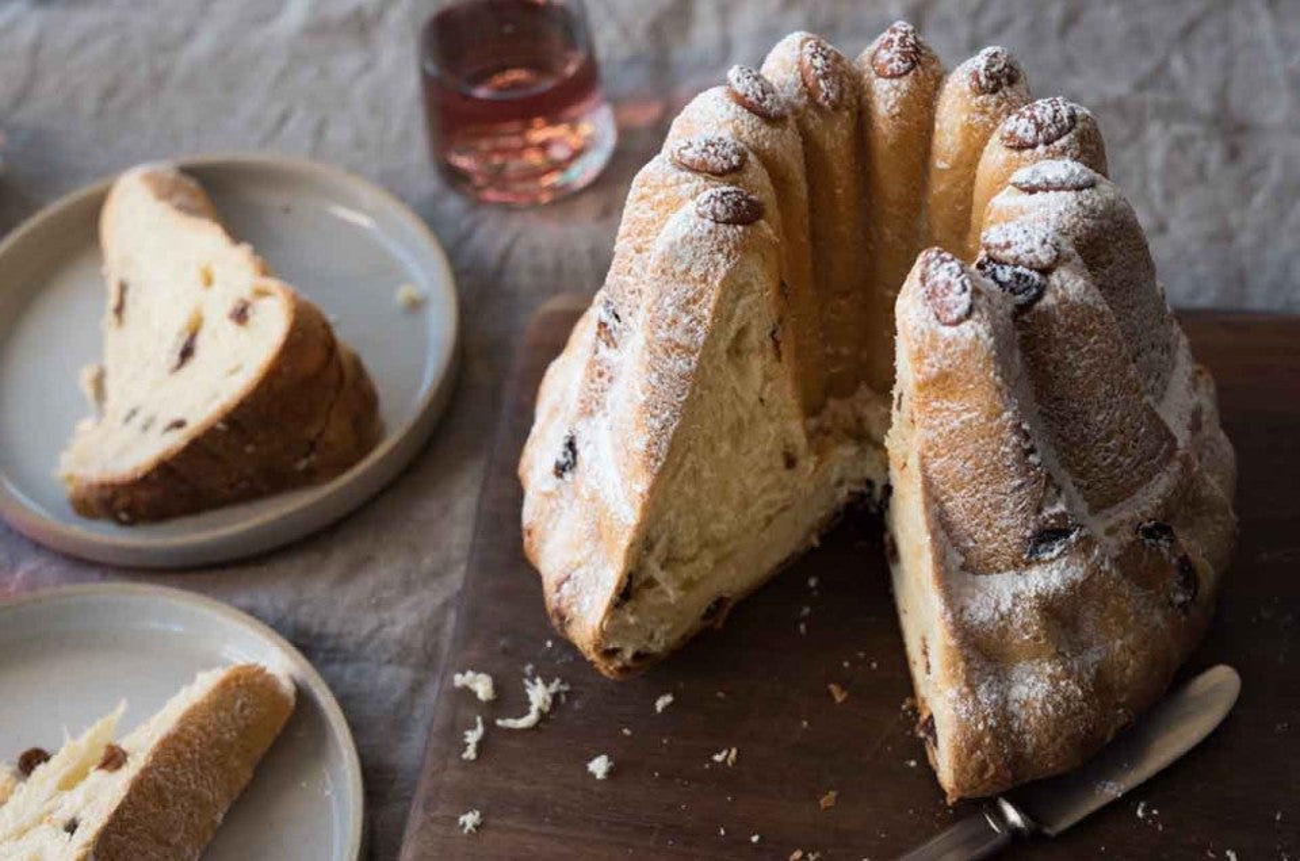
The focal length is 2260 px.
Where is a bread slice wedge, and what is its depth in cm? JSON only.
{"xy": [206, 368], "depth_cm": 72.9}
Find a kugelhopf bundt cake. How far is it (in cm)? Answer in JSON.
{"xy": [970, 429], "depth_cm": 56.4}
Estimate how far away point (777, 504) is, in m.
0.645
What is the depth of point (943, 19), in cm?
91.3
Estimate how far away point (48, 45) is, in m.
0.961
